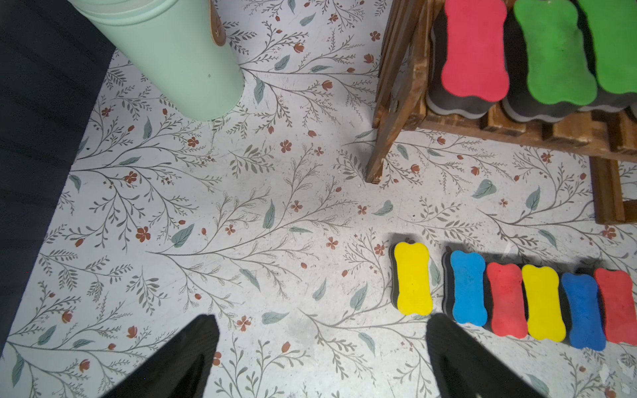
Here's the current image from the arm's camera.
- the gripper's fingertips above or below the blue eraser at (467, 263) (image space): below
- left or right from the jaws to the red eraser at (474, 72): right
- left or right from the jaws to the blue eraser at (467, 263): right
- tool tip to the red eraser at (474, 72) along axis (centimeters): 7.8
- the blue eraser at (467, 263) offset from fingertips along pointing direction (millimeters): 127
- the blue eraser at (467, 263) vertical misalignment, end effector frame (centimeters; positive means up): -8.3
